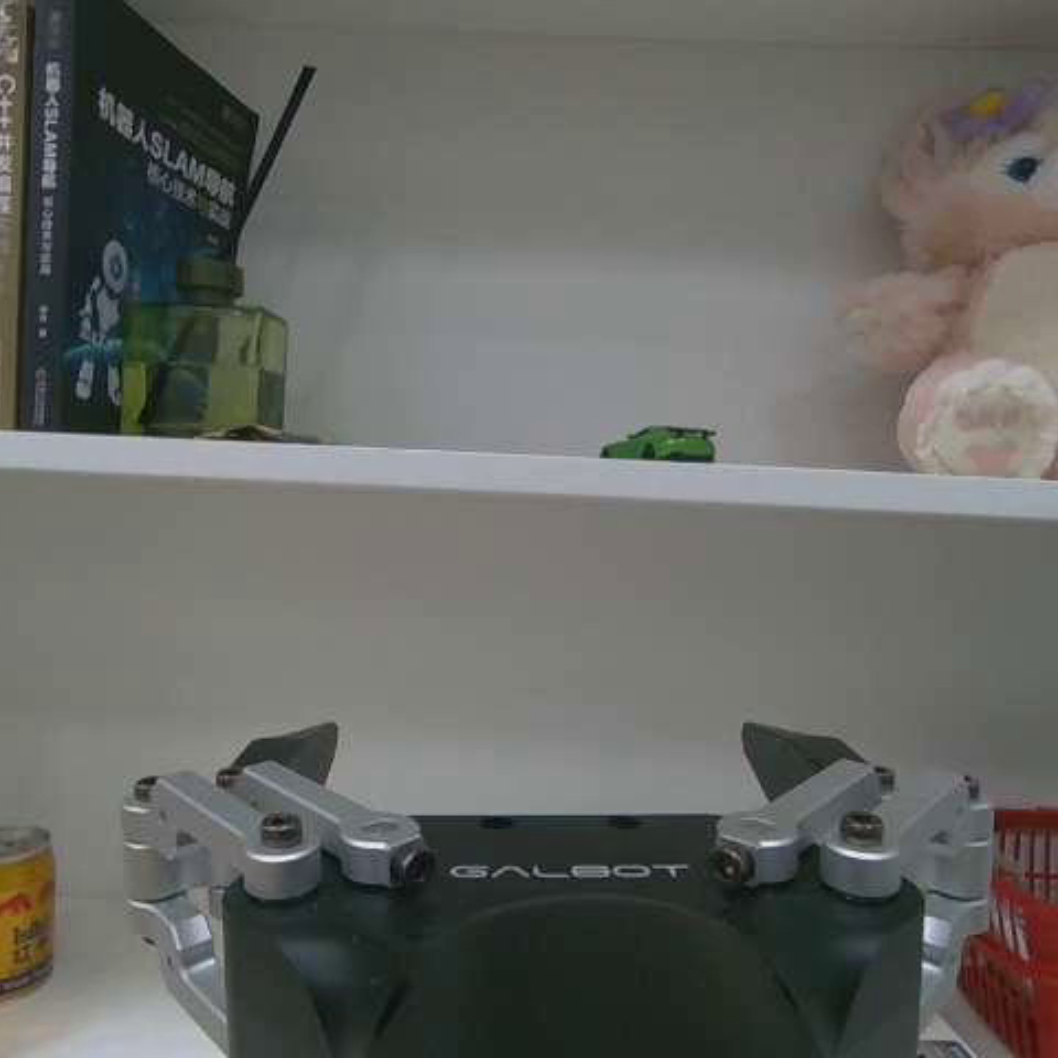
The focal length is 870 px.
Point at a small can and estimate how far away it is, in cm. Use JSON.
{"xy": [12, 911], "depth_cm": 53.0}
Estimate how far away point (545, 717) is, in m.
0.65
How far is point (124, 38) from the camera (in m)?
0.50
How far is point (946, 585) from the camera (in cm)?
63.5
